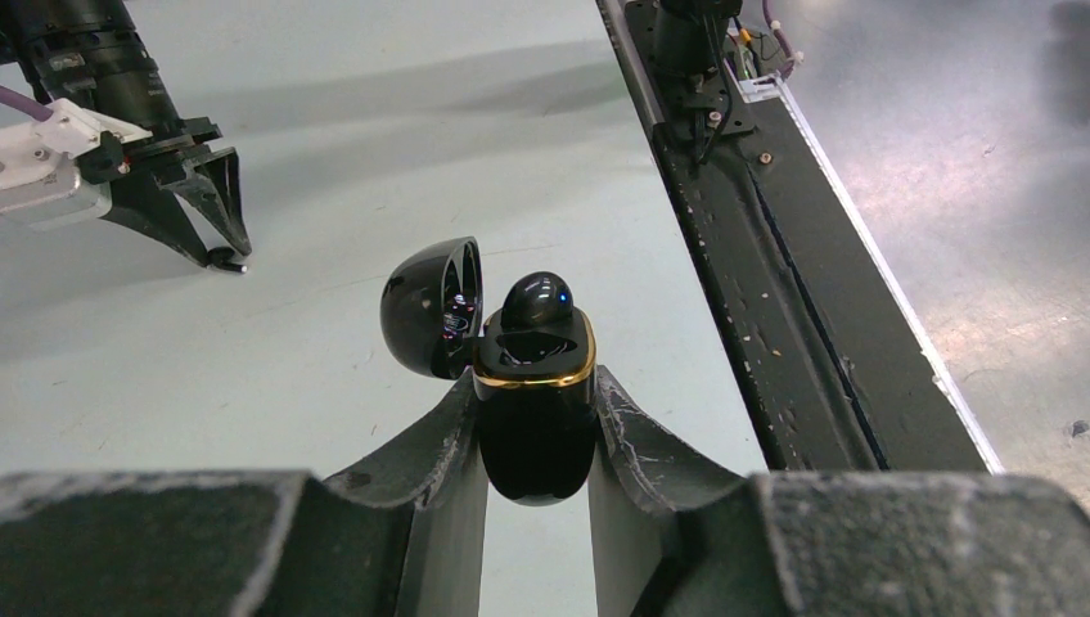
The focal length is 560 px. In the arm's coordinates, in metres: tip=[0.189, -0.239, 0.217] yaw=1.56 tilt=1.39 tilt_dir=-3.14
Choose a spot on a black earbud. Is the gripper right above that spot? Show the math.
Black earbud: at (539, 302)
Spot straight below the gripper: (543, 379)
Gap right in the picture ≈ 0.002 m
Gap up in the picture ≈ -0.003 m
Picture right, in the arm's axes = (cos(yaw), sin(yaw)) = (cos(1.56), sin(1.56)) = (0.011, 1.000)
Picture up, in the arm's axes = (-sin(yaw), cos(yaw)) = (-1.000, 0.011)
Move = gap right × picture right + gap up × picture up = 0.002 × (0.011, 1.000) + (-0.003) × (-1.000, 0.011) = (0.003, 0.002) m
Goal = tip + move = (0.189, -0.239) + (0.003, 0.002) = (0.192, -0.237) m
Length of the move = √(0.003² + 0.002²) = 0.004 m
Lined up (within 0.02 m)? 0.004 < 0.02, so yes
